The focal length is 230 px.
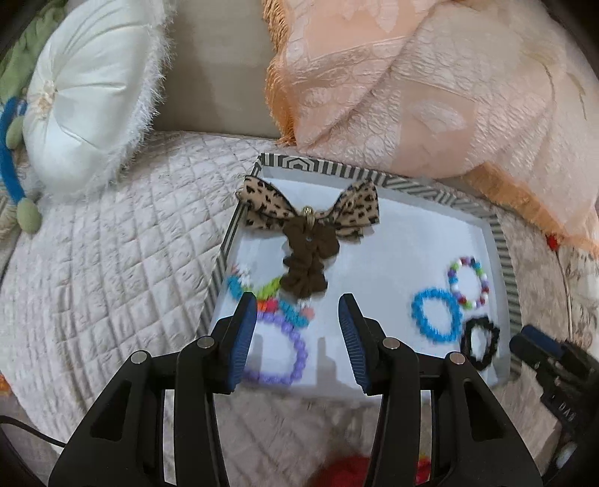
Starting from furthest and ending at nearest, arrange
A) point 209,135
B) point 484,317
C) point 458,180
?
point 209,135 → point 458,180 → point 484,317

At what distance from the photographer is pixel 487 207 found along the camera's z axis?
0.962 feet

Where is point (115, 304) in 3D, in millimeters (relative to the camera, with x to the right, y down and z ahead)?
(-192, 63, 184)

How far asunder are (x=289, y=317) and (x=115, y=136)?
30.3cm

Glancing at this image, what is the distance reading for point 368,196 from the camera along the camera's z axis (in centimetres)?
21.9

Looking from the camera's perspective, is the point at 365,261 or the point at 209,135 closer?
the point at 365,261

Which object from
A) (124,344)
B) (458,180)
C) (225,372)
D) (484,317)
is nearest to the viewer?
(225,372)

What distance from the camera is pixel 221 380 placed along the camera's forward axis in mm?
63

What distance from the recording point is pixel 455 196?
0.778 feet

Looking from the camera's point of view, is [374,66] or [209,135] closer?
[374,66]

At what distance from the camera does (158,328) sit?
181 mm

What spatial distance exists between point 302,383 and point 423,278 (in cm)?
16.0

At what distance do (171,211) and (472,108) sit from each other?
395mm

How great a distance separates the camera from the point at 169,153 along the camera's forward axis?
305 mm

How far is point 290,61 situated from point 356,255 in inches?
8.64

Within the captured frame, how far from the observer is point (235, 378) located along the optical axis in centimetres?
7.0

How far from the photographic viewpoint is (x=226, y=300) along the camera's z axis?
0.195 meters

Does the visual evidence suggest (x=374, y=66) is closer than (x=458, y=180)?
Yes

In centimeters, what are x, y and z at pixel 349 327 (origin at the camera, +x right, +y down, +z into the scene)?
(2.4, 3.7, 9.8)

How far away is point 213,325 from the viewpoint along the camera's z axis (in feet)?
0.573

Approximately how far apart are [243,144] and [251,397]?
33.4 centimetres

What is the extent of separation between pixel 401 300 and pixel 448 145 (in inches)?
8.17

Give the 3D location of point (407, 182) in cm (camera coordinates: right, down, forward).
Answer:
(12.9, -7.2, 24.0)
